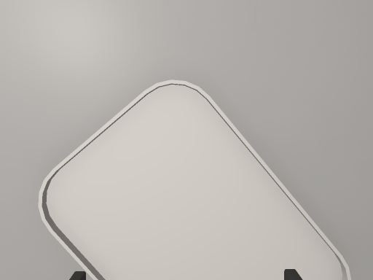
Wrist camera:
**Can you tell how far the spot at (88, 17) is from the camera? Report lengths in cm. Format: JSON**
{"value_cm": 21.7}

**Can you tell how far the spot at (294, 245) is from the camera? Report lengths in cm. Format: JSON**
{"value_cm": 22.9}

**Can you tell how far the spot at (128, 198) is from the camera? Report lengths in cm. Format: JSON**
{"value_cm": 22.4}

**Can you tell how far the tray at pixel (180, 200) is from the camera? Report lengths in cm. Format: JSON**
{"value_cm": 22.4}

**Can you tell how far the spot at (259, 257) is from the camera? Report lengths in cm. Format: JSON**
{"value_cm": 22.9}

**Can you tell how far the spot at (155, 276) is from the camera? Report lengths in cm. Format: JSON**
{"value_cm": 22.8}

